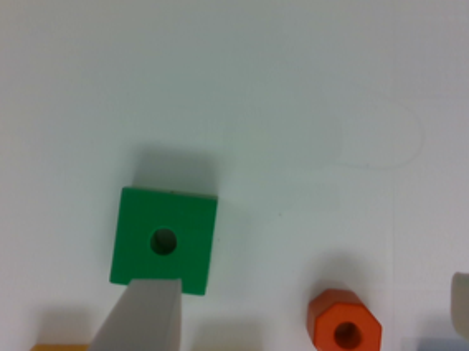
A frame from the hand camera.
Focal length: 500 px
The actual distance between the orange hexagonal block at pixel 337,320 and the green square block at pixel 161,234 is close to five inches.
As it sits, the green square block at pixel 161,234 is one inch tall.
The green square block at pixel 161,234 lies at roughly thirteen inches from the camera.
